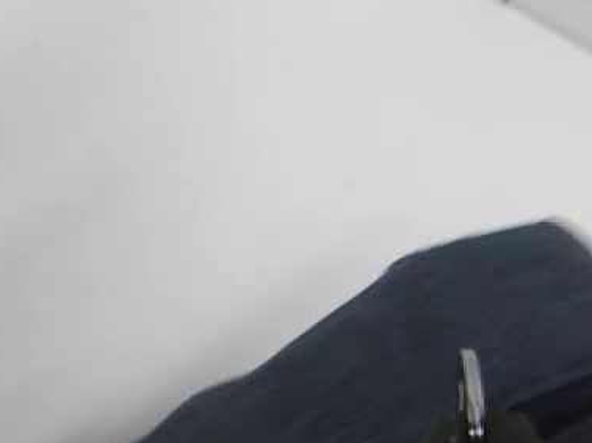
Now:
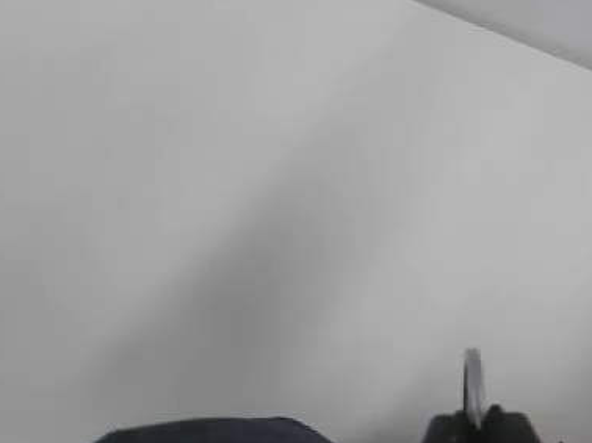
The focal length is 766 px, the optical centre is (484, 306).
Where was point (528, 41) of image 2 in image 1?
out of view
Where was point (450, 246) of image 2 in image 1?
out of view
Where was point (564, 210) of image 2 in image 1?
out of view
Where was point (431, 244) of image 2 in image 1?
out of view
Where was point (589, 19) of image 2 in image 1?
out of view
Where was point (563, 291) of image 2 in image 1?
out of view
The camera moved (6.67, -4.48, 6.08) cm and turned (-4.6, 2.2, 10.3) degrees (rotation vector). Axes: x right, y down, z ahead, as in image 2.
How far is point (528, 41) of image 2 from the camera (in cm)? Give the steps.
Same point in image 1: out of view, so can't triangulate
Estimated depth ≈ 42.1 cm
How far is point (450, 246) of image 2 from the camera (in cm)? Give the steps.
Same point in image 1: out of view, so can't triangulate
Estimated depth ≈ 35.2 cm
